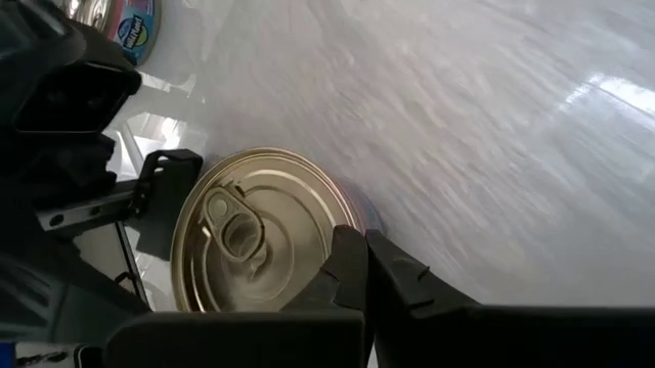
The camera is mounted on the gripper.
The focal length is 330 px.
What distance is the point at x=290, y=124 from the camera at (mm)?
189 mm.
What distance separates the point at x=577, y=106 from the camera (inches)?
4.2 in.
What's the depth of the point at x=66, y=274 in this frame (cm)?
11.5 cm.
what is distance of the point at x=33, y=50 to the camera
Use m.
0.132 m.
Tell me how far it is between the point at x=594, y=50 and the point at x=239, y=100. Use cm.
18.7 cm.
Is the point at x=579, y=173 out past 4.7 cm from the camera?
Yes.
